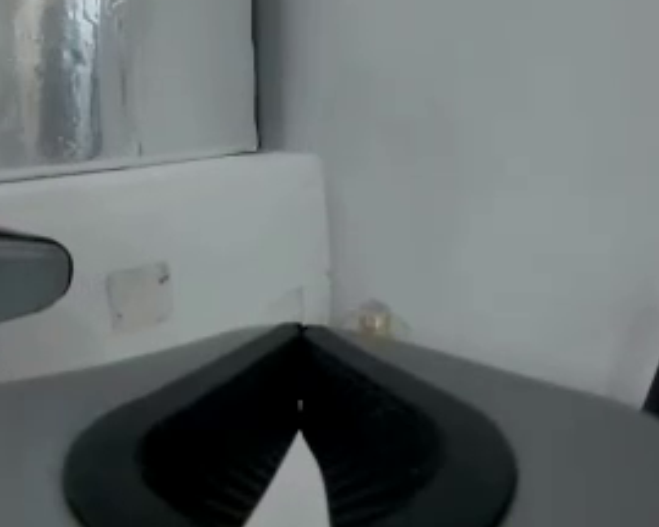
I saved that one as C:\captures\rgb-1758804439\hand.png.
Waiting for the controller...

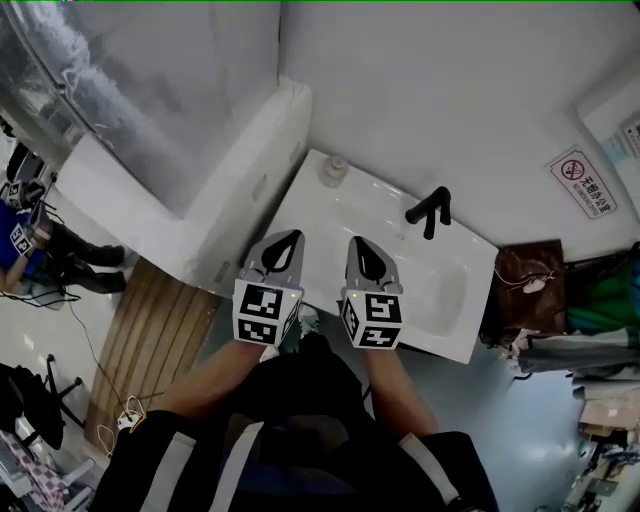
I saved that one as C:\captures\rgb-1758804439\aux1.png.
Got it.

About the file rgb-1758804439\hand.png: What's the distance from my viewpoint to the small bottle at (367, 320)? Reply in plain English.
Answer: 0.362 metres or so.
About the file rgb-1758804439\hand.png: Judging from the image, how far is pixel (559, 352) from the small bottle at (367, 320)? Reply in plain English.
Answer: Approximately 0.196 metres.
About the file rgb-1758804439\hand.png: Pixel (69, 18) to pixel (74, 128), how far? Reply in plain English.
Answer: Roughly 0.098 metres in a straight line.
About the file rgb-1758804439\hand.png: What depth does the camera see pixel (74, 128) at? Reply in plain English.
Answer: It's roughly 0.258 metres from the lens.
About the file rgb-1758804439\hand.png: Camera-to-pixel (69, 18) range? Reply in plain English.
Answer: Approximately 0.219 metres.
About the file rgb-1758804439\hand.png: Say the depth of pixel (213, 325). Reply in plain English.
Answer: I'd estimate 0.362 metres.
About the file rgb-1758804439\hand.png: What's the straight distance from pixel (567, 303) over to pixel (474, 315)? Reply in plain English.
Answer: I get 0.095 metres.
